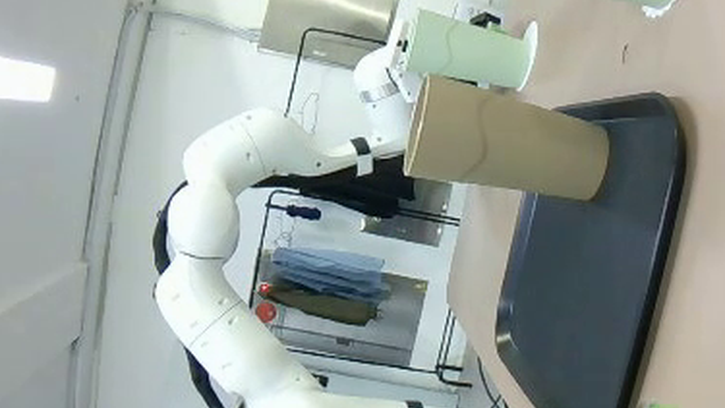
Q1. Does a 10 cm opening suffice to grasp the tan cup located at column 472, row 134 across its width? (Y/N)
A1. Y

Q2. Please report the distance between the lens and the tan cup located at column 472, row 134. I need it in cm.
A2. 53.1

